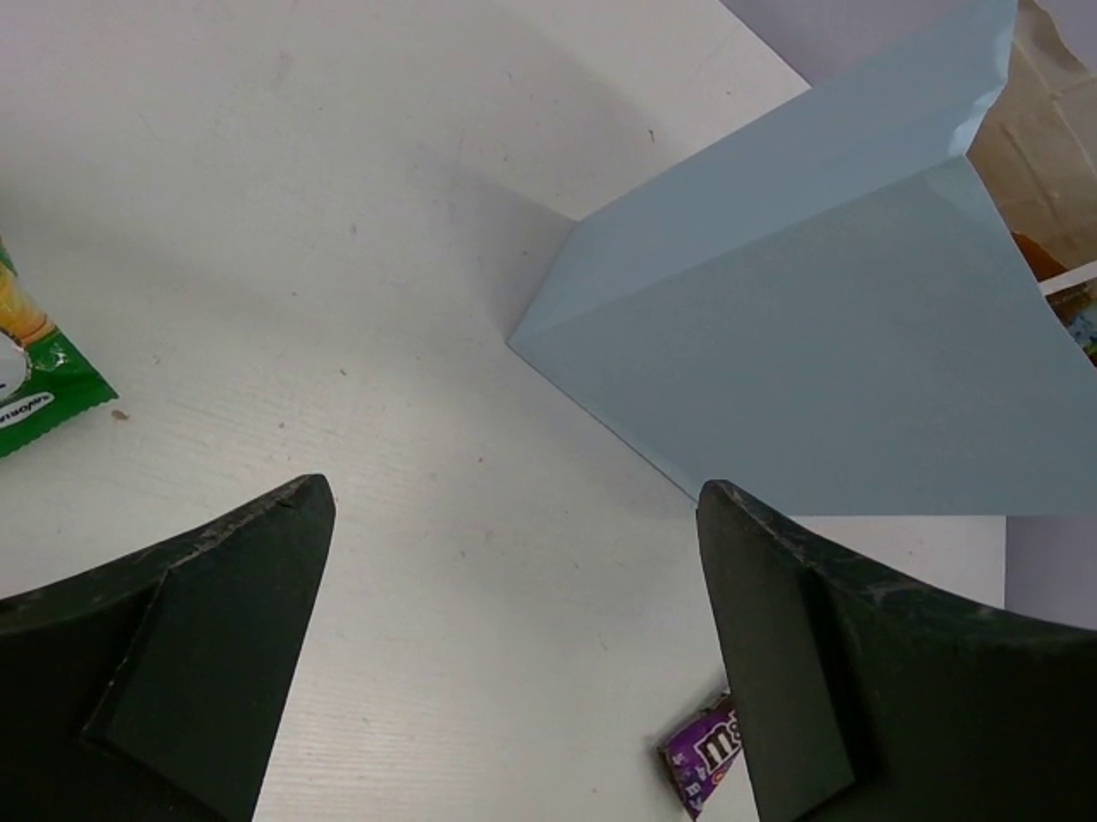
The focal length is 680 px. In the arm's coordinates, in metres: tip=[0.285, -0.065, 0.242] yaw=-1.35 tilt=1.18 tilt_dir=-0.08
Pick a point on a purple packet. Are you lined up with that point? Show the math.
Purple packet: at (703, 749)
Going straight down, the gripper lands at: (264, 525)
Offset right in the image ≈ 0.280 m
Offset up in the image ≈ -0.140 m
Image right, in the arm's axes = (cos(yaw), sin(yaw)) = (cos(-1.35), sin(-1.35)) = (0.219, -0.976)
Image up, in the arm's axes = (-sin(yaw), cos(yaw)) = (0.976, 0.219)
Move = offset right × image right + offset up × image up = 0.280 × (0.219, -0.976) + (-0.140) × (0.976, 0.219) = (-0.075, -0.304) m
Target = tip + move = (0.285, -0.065) + (-0.075, -0.304) = (0.210, -0.369) m
Length of the move = √((-0.075)² + (-0.304)²) = 0.313 m
Lined up (within 0.02 m)? 0.313 ≥ 0.02, so no
